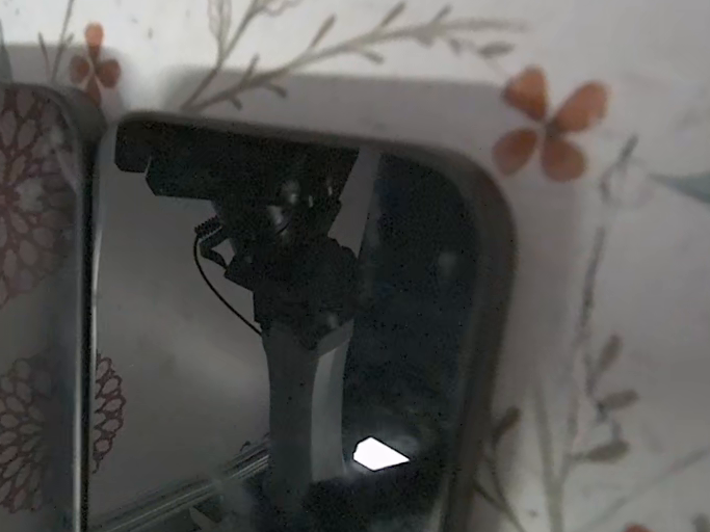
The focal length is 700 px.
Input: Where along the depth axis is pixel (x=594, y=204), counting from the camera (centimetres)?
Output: 8.4 cm
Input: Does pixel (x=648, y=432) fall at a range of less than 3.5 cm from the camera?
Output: no
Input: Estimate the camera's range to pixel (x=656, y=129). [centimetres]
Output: 8.0 cm
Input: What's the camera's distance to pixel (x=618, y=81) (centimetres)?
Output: 8.1 cm
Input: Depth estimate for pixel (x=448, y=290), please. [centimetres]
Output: 8.2 cm
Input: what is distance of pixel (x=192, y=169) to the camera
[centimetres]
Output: 10.2 cm
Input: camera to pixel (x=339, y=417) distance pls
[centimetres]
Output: 9.2 cm
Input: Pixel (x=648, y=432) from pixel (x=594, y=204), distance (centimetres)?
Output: 2.4 cm
